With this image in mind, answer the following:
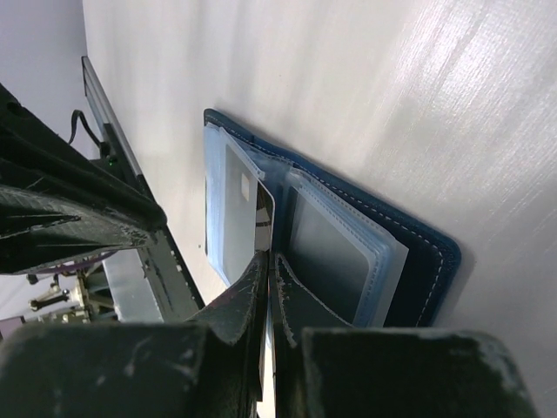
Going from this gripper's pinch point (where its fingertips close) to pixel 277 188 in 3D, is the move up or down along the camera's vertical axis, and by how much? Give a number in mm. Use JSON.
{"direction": "up", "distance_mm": 30}

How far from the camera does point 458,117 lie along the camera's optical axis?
3.31 inches

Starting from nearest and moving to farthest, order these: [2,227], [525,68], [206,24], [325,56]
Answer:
[525,68] → [325,56] → [2,227] → [206,24]

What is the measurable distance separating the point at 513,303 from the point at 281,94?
109mm

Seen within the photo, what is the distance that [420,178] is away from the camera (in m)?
0.096

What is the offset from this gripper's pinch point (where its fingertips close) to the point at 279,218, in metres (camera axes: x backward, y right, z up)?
(0.006, 0.004, 0.018)

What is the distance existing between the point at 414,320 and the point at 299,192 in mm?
59

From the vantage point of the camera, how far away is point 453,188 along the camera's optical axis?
0.088m

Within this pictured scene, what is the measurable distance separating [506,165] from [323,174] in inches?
2.40

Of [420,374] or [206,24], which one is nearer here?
[420,374]

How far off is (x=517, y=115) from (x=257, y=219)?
0.105m

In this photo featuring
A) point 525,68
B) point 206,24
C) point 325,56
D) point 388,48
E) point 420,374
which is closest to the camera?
point 420,374

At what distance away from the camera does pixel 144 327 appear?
0.111 feet

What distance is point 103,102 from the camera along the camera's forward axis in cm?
51.5

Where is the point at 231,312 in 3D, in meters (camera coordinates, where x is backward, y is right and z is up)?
(-0.083, -0.011, -0.024)

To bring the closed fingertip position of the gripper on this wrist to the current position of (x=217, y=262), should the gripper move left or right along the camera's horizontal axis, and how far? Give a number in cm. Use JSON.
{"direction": "left", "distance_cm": 3.5}

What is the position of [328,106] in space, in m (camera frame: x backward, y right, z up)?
(-0.121, 0.018, 0.037)

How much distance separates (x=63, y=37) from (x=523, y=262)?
2.359 feet

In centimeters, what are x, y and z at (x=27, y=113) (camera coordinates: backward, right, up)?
(-15.6, -11.6, 4.5)

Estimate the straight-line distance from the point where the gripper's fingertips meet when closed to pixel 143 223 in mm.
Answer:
64

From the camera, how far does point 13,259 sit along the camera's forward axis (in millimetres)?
169

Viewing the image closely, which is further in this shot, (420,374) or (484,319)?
(484,319)

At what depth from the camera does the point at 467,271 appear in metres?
0.089

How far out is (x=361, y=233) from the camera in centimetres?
10.4

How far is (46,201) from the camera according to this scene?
146mm

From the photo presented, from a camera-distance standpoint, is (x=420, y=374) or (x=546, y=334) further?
(x=546, y=334)

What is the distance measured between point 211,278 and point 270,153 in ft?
0.446
